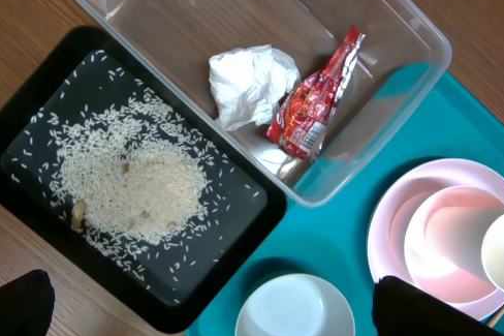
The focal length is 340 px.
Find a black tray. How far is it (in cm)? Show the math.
Position in the image: (168, 304)
Edge pixels: (20, 90), (232, 273)
Apparent size = sqrt((232 - 20)^2 + (273 - 90)^2) = 280 px
Actual size: about 27.8 cm
Depth = focal length * actual size / apparent size = 340 * 27.8 / 280 = 33.8 cm
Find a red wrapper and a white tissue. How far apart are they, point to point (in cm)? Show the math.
Red wrapper: pixel (297, 129), depth: about 32.8 cm
White tissue: pixel (253, 72), depth: about 31.0 cm
Gap across the image: about 6.8 cm
Depth gap = 32.8 - 31.0 = 1.8 cm
Distance = sqrt(gap across the image^2 + depth gap^2) = sqrt(6.8^2 + 1.8^2) = 7.0 cm
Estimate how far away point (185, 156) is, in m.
0.359
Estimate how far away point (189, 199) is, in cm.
36.1
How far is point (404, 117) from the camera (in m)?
0.273
